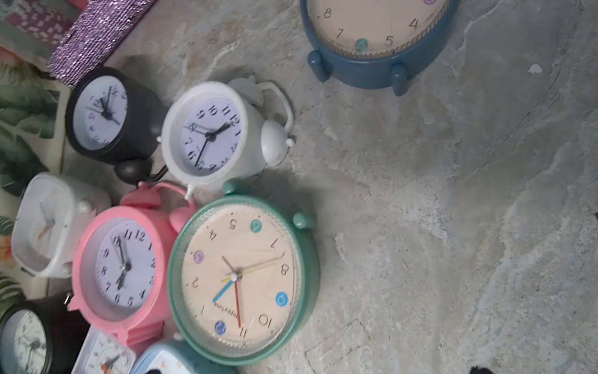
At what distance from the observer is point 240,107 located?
267 mm

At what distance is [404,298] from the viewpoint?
0.235m

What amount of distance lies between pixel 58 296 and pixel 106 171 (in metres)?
0.132

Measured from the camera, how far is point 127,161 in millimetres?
327

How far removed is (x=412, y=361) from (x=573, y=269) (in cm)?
12.9

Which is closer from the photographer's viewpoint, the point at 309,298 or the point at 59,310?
the point at 309,298

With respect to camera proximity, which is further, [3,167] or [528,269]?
[3,167]

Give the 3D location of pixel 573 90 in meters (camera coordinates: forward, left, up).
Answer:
(0.228, -0.207, 0.067)

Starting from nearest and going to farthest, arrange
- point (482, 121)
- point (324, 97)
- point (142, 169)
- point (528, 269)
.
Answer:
point (528, 269) < point (482, 121) < point (324, 97) < point (142, 169)

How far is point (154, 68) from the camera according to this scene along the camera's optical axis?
0.362 metres

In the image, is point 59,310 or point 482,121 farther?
point 59,310

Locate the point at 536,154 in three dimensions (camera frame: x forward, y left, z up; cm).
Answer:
(22.7, -18.0, 2.2)

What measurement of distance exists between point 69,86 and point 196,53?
164 mm

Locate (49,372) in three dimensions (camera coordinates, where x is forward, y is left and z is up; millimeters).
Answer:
(279, 231, -161)

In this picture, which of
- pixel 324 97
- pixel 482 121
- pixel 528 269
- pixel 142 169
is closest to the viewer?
pixel 528 269

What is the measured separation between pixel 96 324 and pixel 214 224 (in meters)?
0.140

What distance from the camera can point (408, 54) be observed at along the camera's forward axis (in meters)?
0.241

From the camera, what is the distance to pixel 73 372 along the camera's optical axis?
0.288m

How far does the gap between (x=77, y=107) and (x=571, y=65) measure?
1.482ft

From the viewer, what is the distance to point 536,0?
9.76 inches

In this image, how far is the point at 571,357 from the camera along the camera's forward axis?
0.638 ft

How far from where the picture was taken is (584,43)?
231mm

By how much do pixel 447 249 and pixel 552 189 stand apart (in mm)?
84
